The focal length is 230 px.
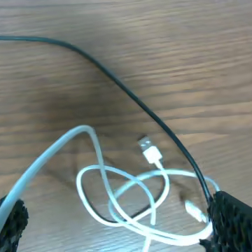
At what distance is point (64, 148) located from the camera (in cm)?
22.5

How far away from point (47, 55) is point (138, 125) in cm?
12.6

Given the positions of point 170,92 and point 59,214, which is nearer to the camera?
point 59,214

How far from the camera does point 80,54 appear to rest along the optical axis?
0.25m

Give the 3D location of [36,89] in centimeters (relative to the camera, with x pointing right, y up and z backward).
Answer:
(-9.4, 3.9, -23.6)

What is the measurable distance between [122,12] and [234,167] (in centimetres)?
22.1

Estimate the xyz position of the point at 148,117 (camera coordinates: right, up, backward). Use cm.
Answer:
(2.4, 0.9, -24.6)

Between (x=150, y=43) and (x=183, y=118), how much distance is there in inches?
3.79

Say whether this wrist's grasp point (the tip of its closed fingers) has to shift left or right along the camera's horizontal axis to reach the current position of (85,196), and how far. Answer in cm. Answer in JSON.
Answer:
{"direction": "left", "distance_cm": 3.5}

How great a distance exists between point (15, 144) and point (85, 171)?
0.243ft

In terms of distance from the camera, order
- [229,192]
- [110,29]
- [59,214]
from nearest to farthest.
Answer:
[59,214] → [229,192] → [110,29]

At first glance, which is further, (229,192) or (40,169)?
(229,192)

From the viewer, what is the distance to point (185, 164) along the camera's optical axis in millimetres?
239

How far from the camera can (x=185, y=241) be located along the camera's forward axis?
0.22 m

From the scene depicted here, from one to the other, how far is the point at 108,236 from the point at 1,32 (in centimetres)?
24.3

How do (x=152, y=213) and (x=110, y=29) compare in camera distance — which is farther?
(x=110, y=29)

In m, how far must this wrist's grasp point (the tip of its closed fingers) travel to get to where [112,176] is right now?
0.13

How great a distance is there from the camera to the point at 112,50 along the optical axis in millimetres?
260

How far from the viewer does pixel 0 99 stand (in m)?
0.23

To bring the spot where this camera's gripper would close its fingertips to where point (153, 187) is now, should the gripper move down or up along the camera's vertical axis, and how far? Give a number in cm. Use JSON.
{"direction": "down", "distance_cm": 2.8}

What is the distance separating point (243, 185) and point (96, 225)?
0.515 feet

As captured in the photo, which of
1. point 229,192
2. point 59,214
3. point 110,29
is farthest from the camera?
point 110,29

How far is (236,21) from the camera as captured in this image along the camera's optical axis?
0.30 meters

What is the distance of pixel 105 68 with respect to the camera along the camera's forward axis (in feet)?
0.82

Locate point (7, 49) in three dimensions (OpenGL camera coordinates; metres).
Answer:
(-0.129, 0.083, -0.243)

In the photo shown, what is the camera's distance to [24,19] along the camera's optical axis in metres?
0.26

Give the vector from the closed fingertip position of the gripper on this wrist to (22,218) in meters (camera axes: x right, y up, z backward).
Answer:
(-0.040, -0.006, -0.001)
